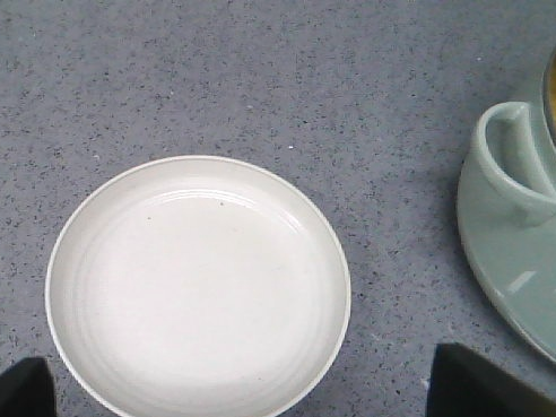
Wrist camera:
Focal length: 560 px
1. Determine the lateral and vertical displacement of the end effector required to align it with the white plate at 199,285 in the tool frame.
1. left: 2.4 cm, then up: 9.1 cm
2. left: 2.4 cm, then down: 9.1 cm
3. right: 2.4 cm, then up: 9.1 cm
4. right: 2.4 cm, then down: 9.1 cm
2. left: 2.4 cm, then down: 9.1 cm
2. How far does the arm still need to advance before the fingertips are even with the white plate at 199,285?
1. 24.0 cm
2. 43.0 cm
1. 24.0 cm
